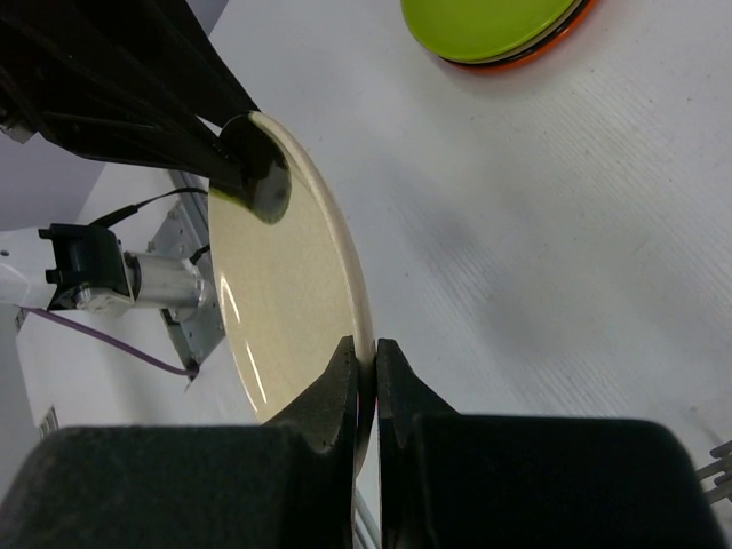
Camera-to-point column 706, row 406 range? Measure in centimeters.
approx. 26.3 centimetres
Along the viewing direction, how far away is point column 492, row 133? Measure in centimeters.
approx. 34.7 centimetres
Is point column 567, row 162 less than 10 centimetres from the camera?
no
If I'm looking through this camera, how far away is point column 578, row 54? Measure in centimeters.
approx. 31.2 centimetres
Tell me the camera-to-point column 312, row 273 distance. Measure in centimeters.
approx. 18.0 centimetres
